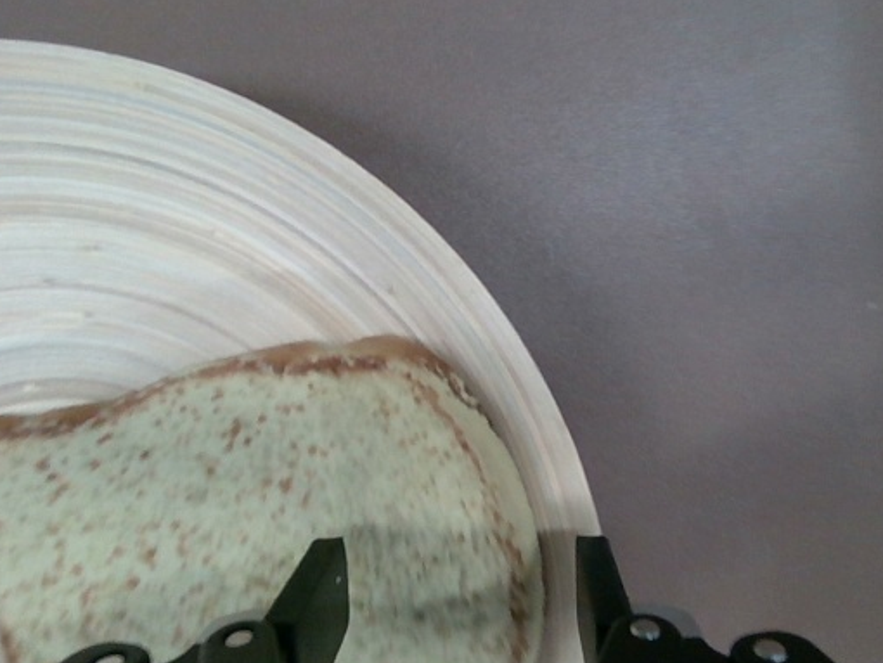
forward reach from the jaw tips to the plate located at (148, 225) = 0.9 centimeters
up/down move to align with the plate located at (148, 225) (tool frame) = up: 8.3 centimeters
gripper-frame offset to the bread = left: 7.8 centimeters / up: 1.3 centimeters / forward: 0.1 centimeters
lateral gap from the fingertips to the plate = left: 7.6 centimeters
